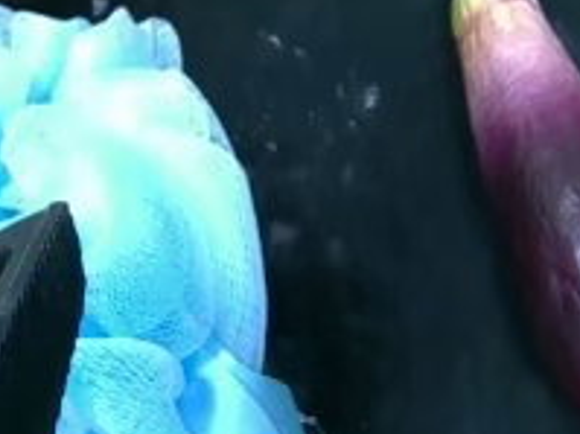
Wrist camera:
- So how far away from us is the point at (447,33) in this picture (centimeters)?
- Roughly 31.3 cm.
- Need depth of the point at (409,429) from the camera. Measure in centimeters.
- Roughly 26.0 cm.
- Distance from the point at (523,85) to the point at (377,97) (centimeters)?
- Roughly 4.9 cm.
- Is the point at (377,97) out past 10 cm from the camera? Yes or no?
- Yes.
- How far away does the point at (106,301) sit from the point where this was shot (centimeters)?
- Roughly 17.5 cm.
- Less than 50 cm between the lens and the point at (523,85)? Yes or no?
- Yes.
